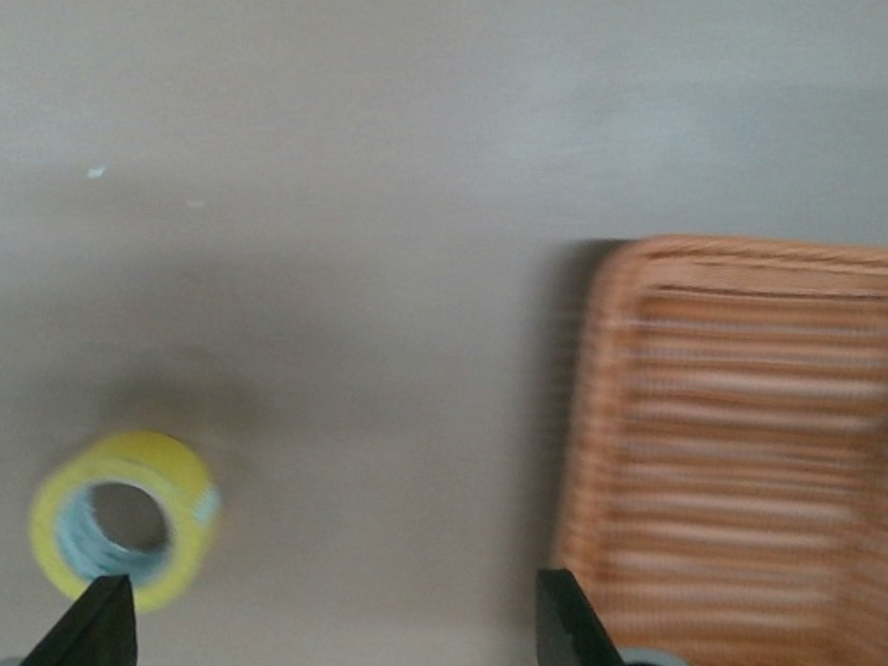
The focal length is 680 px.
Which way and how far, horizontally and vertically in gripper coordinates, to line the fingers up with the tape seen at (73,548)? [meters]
0.185 m left, 0.108 m down.
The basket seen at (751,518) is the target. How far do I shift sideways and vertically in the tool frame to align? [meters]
0.259 m right, 0.095 m down.
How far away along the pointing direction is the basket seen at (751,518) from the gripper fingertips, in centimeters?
27.5 cm.
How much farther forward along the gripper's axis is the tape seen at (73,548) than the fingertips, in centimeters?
26.3 cm.
